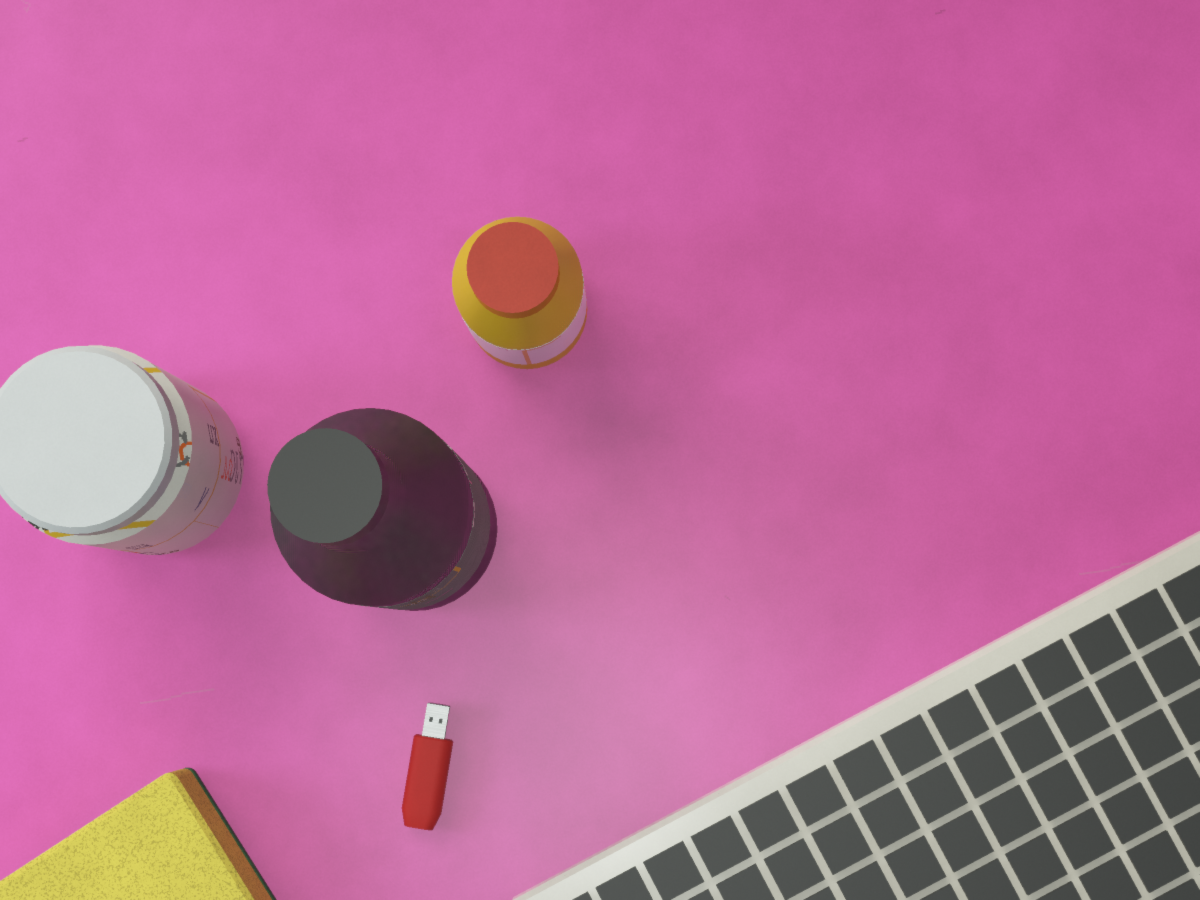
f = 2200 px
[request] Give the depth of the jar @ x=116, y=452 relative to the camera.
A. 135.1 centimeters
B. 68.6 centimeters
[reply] B
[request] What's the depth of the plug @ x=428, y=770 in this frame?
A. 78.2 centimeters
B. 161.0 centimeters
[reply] A
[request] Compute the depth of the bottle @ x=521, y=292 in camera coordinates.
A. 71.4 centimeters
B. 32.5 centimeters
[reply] A
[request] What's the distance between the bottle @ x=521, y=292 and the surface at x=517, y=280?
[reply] 0.4 centimeters
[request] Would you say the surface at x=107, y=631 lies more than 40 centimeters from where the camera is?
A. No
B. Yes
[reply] B
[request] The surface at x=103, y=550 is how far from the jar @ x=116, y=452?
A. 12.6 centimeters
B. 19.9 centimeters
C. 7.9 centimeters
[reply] A
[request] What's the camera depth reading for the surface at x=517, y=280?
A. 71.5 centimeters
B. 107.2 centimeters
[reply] A
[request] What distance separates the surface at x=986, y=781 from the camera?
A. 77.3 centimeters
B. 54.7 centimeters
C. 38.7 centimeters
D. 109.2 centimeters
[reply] A
